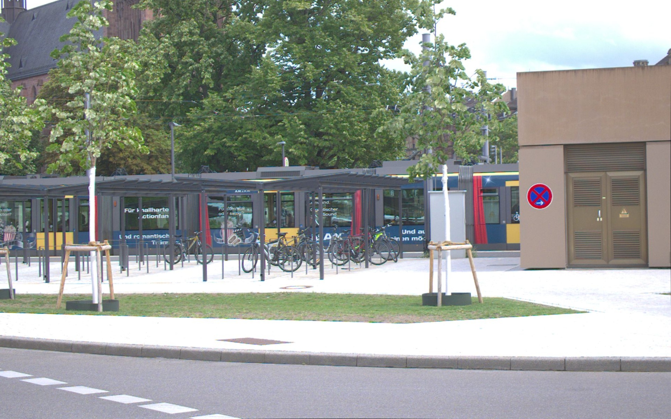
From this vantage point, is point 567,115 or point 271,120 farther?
point 271,120

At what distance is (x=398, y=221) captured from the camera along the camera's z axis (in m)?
35.5

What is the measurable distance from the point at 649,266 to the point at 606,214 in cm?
149

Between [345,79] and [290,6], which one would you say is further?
[345,79]

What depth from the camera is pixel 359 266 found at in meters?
33.8

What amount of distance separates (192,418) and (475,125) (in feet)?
47.0

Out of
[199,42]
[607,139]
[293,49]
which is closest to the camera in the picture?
[607,139]

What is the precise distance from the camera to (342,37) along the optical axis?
76813 millimetres

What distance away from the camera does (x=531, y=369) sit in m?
11.3

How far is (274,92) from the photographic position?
240ft

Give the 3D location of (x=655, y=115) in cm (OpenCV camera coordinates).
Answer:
(723, -201, 2685)

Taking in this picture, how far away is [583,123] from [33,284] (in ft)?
46.2

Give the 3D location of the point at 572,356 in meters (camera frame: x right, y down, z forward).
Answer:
(2.32, 1.46, 11.63)

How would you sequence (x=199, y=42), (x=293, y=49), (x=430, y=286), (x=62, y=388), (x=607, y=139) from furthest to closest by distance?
(x=199, y=42) > (x=293, y=49) > (x=607, y=139) > (x=430, y=286) > (x=62, y=388)

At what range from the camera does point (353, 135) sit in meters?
71.7

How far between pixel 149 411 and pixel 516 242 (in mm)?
32492

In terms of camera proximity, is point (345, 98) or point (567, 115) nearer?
point (567, 115)

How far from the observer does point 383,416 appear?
8466 mm

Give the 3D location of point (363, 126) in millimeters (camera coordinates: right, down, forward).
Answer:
(1858, -4769, 72767)

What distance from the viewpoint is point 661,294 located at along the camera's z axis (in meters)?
21.9

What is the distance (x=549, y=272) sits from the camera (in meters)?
26.9

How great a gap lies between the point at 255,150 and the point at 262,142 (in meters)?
0.73

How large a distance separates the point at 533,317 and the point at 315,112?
5646cm
